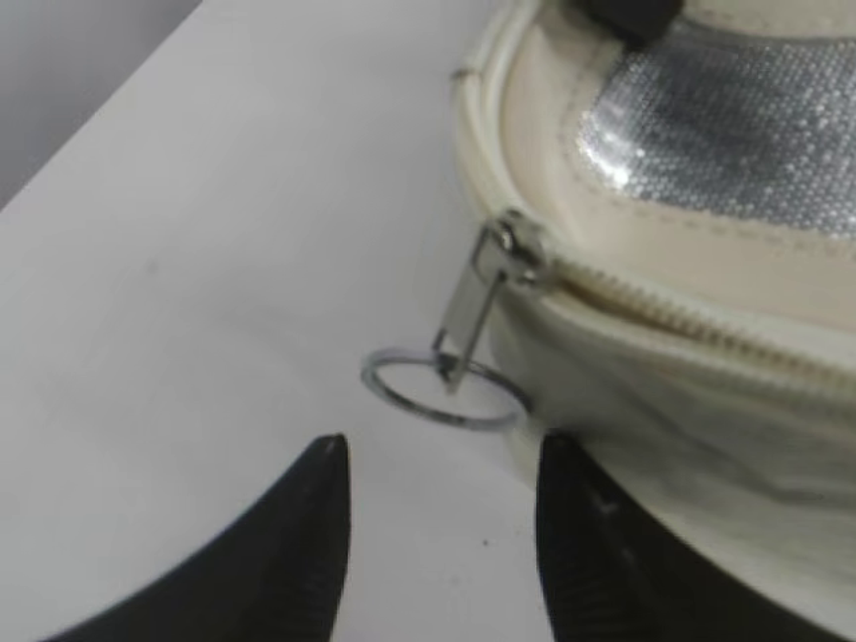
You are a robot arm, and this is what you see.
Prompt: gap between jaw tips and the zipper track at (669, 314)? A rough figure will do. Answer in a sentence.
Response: The fingertips are 6 centimetres from the zipper track at (669, 314).

